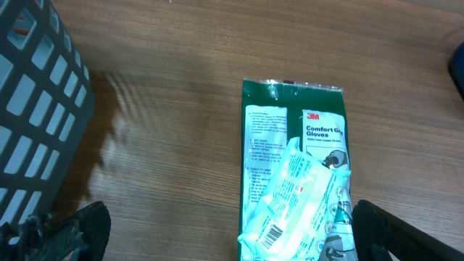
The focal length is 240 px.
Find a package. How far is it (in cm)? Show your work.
Pixel: (288, 225)
Opposite edges: (264, 190), (332, 225)
Size in pixels = sqrt((332 - 264)^2 + (225 - 190)^2) = 76 px
Actual size: about 7.2 cm
Depth = focal length * actual size / size in pixels = 240 * 7.2 / 76 = 22.7 cm
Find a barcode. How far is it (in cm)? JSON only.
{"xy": [274, 233], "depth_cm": 22.4}
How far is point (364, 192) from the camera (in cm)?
28.4
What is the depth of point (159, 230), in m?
0.246
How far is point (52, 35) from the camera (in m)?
0.173
